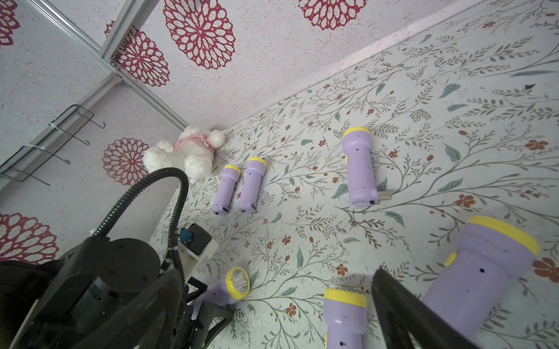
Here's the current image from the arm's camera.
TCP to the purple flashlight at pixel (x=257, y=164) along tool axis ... 13.9in
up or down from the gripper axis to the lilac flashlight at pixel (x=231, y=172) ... down
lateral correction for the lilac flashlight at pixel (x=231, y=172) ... left 4.8in
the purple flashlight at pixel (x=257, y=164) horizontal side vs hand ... left
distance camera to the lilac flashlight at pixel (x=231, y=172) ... 20.1in
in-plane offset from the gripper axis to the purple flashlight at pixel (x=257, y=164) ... left 2.0in / down 4.0in
